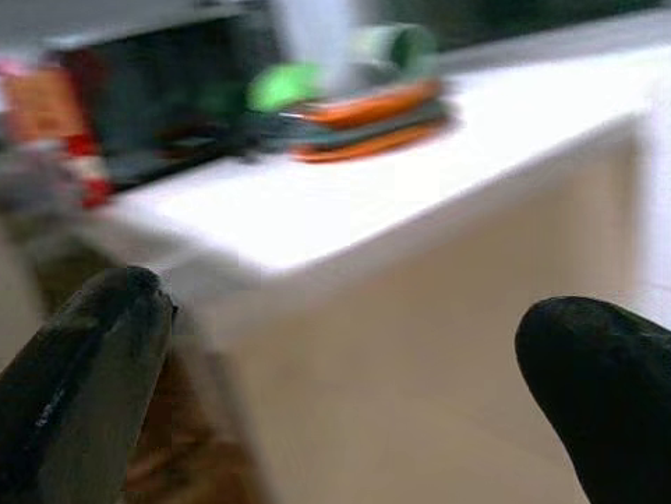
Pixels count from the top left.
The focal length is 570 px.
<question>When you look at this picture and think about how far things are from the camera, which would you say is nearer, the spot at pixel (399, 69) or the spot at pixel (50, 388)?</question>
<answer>spot at pixel (50, 388)</answer>
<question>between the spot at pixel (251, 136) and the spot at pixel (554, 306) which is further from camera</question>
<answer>spot at pixel (251, 136)</answer>
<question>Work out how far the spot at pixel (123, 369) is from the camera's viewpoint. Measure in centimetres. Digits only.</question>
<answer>7.9</answer>
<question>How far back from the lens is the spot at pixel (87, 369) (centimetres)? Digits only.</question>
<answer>6.7</answer>
